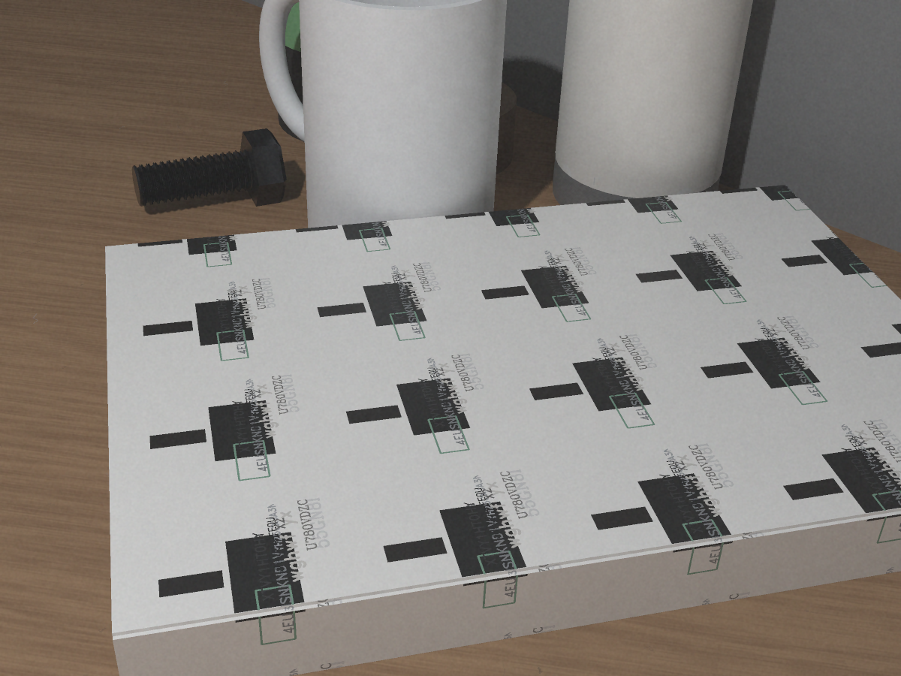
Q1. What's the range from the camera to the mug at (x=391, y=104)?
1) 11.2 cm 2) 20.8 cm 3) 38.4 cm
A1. 3

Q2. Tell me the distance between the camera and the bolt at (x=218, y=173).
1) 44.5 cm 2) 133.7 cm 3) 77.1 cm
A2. 1

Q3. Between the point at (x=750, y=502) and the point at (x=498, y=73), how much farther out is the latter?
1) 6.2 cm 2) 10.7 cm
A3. 2

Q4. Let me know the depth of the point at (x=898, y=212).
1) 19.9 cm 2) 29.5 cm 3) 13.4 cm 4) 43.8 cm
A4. 4

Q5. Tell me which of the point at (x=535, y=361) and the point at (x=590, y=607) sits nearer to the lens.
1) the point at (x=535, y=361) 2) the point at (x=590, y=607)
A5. 2

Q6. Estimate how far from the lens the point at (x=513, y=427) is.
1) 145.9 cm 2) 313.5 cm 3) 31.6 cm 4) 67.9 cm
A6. 3

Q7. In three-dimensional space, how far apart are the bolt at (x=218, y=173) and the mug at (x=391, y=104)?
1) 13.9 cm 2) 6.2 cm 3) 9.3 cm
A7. 3

